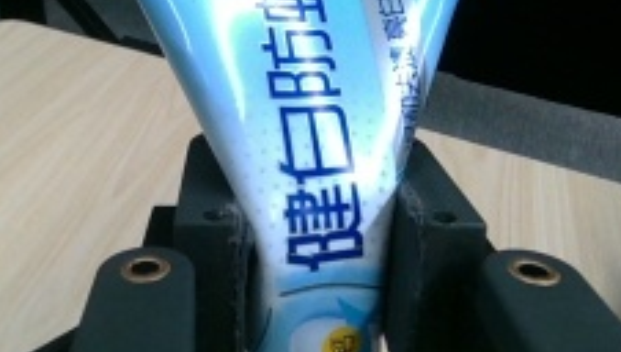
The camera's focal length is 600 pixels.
What's the camera's distance to the spot at pixel (603,325), in millimetres?
66 mm

How far apart, point to point, are the spot at pixel (603,325) and the tube at pixel (314,81), in millimetres?
47 mm

Estimate, in the real 3D scene, the distance from the spot at pixel (424,251) to the spot at pixel (23,185). Answer in millimetres.
282 mm

What's the depth of the tube at pixel (314,81) in this frame, in millimetres?
87 mm

Distance of the spot at pixel (78,56) from the lens, in millimetres?
394 mm

Would you say the spot at pixel (424,251) sits under 40 mm away from the camera?
no

